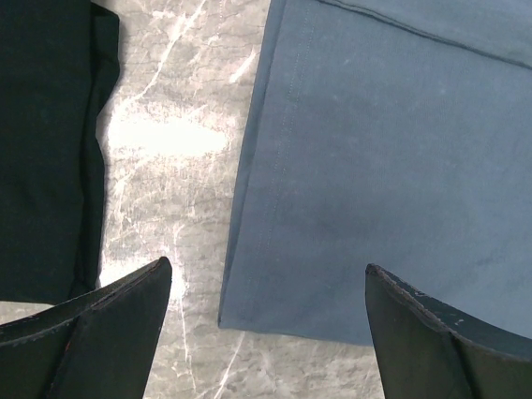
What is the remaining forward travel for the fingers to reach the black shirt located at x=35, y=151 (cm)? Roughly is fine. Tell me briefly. Roughly 8 centimeters.
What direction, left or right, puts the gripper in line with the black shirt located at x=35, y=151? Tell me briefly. Confirmed: left.
